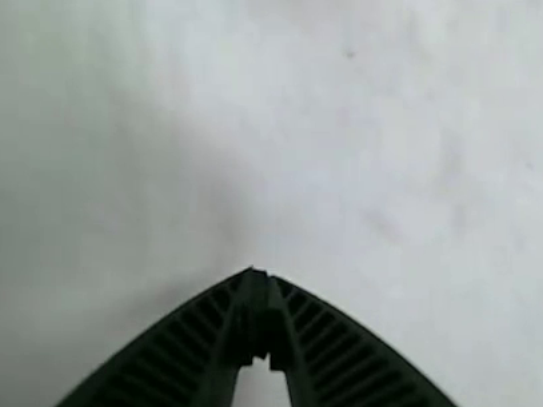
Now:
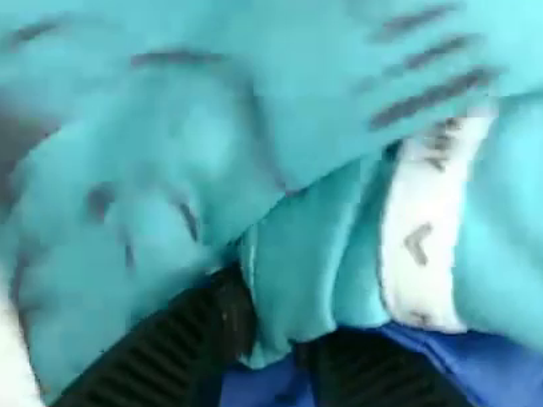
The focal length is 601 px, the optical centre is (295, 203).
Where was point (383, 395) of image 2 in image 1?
on the gripper
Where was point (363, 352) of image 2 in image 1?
on the gripper
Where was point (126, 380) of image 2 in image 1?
on the gripper
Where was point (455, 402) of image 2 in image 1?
on the gripper
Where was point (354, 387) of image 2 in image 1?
on the gripper
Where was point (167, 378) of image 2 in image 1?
on the gripper
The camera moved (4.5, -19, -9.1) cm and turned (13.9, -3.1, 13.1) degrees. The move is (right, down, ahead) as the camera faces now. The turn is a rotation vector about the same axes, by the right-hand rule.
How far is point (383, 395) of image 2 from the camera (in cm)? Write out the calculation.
In image 1: it moves with the camera, so can't triangulate
Depth ≈ 9.4 cm
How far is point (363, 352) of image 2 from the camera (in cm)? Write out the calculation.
In image 1: it moves with the camera, so can't triangulate
Depth ≈ 10.6 cm
